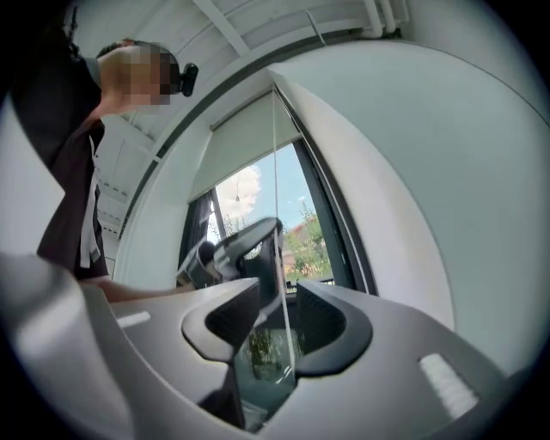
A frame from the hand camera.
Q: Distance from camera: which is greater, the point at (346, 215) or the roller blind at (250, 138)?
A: roller blind at (250, 138)
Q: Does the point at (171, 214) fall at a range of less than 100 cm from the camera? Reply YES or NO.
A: YES
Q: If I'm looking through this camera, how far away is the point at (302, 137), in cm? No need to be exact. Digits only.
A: 47
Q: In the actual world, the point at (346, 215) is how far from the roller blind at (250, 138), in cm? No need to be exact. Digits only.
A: 64
